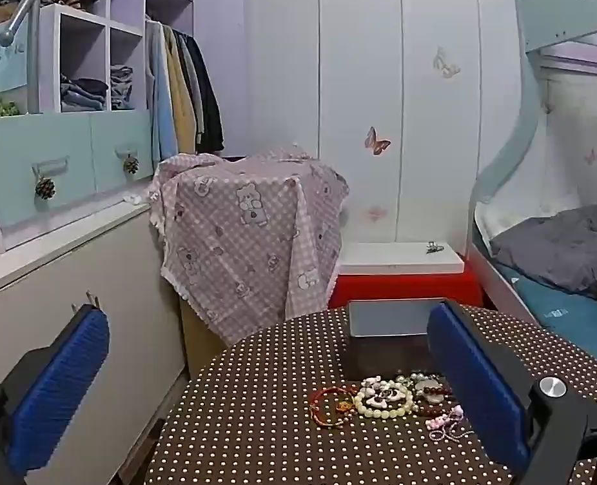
In terms of depth, which comes first from the camera: the spot at pixel (224, 18) or the spot at pixel (212, 474)? Use a full sentence. In this photo, of the spot at pixel (224, 18) and the spot at pixel (212, 474), the one closer to the camera is the spot at pixel (212, 474).
How far back from the lens is the spot at pixel (559, 68), in meters? Use a full sentence. The camera sees the spot at pixel (559, 68) at a depth of 1.55 m.
The spot at pixel (253, 6) and the spot at pixel (29, 91): which is further from the camera? Use a full sentence. Ranking the spot at pixel (253, 6) and the spot at pixel (29, 91) by depth, the farther comes out as the spot at pixel (253, 6).
